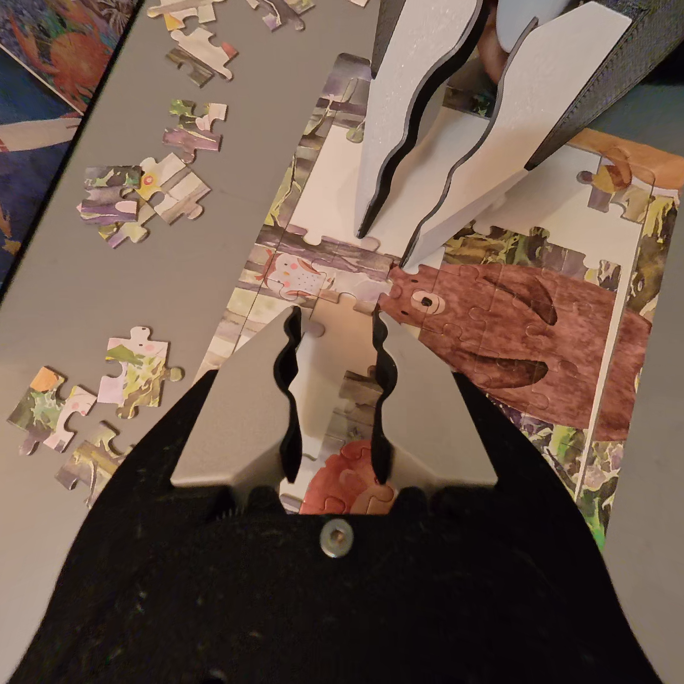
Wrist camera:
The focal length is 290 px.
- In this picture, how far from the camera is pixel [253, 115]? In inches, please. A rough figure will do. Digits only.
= 7
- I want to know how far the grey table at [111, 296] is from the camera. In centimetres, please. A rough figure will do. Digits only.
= 16
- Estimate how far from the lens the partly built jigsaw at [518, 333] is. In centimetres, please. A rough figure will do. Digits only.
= 15
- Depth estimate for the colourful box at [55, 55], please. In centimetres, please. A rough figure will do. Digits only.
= 15
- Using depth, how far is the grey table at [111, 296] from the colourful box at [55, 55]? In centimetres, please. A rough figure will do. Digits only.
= 13
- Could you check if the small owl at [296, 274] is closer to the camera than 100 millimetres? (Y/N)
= N
